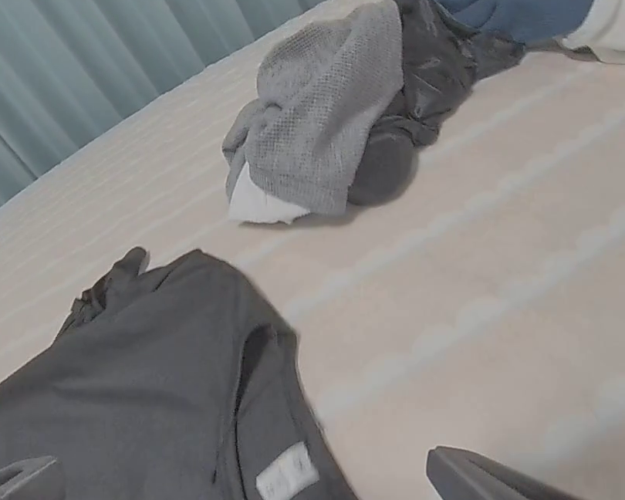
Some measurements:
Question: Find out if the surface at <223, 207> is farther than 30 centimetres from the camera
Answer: yes

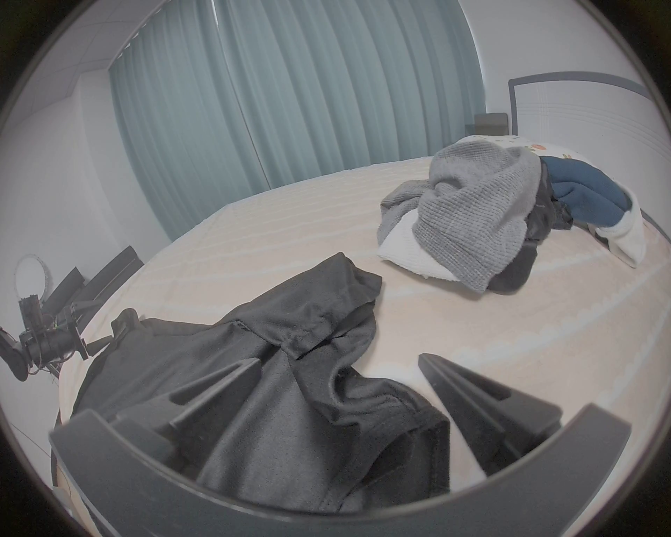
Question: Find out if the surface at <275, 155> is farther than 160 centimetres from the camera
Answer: no

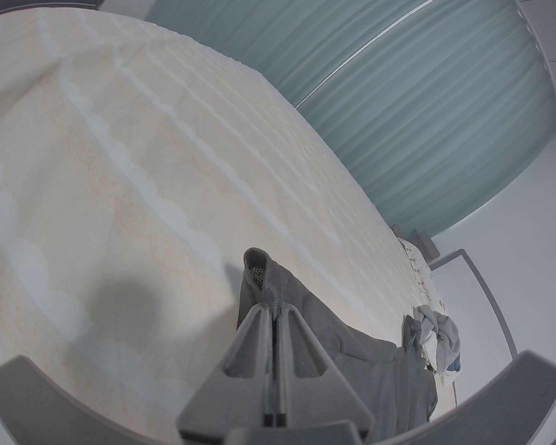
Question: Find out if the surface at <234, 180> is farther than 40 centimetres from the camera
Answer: no

